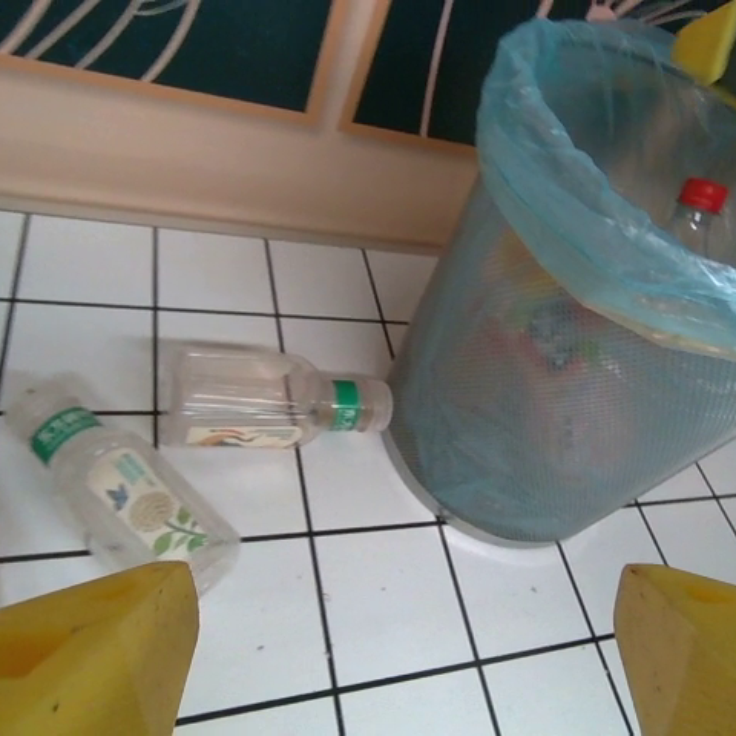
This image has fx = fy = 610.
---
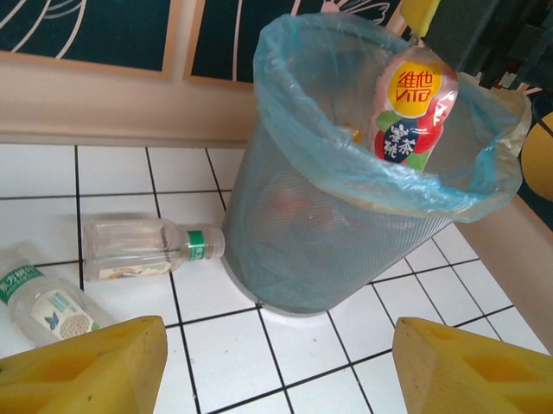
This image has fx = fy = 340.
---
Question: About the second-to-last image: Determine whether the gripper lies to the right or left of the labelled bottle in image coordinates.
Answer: right

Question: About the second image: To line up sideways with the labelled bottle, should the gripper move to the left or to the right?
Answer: right

